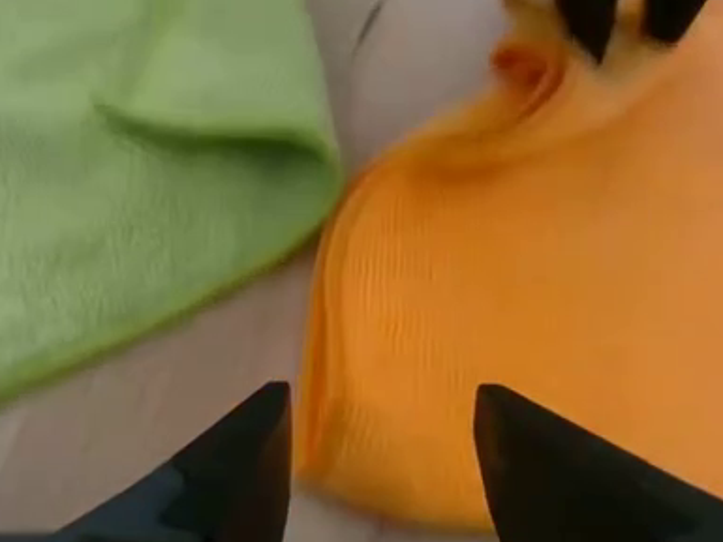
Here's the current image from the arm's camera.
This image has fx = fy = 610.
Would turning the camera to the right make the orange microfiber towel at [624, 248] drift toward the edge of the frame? no
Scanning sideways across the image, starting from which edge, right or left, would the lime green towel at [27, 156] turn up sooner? left
